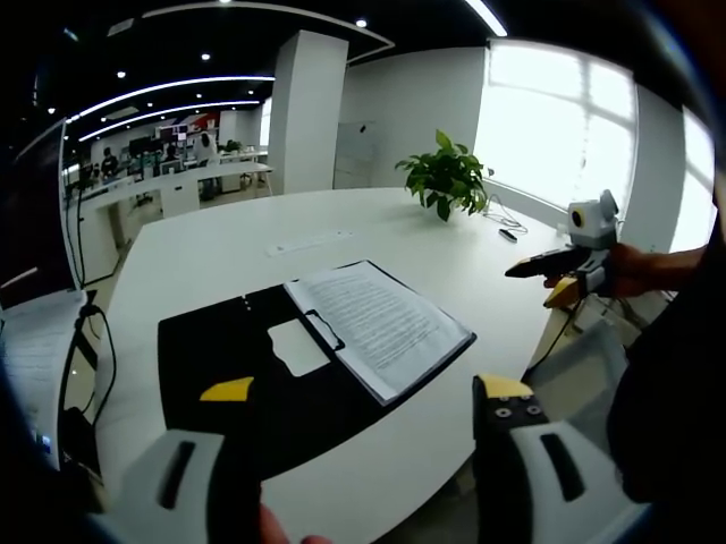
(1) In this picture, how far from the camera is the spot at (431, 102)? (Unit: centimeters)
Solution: 226.6 cm.
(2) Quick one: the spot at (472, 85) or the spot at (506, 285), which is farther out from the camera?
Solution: The spot at (472, 85).
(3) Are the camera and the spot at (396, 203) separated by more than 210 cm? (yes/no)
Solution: No.
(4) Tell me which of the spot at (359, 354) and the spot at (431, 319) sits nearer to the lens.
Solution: The spot at (359, 354).
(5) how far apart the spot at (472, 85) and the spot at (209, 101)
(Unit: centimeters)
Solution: 660.0 cm.
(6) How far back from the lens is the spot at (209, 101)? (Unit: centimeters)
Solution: 426.8 cm.
